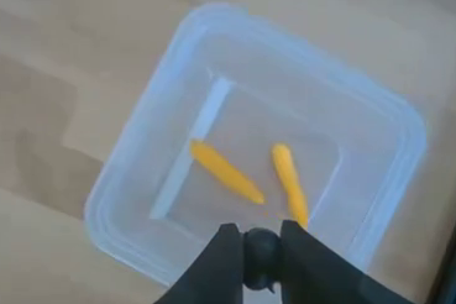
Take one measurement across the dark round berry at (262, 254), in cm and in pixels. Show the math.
True size ~ 1.5 cm
Opposite edges: (262, 229), (262, 289)
Size in pixels = 289 - 229 = 60 px
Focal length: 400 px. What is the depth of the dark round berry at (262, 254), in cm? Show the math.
Distance = focal length * true size / size in pixels = 400 * 1.5 / 60 = 10.0 cm
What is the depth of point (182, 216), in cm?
31.1
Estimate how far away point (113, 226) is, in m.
0.310
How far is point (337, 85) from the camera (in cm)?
31.4
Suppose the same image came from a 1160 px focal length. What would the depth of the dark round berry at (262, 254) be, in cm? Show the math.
Distance = focal length * true size / size in pixels = 1160 * 1.5 / 60 = 29.0 cm
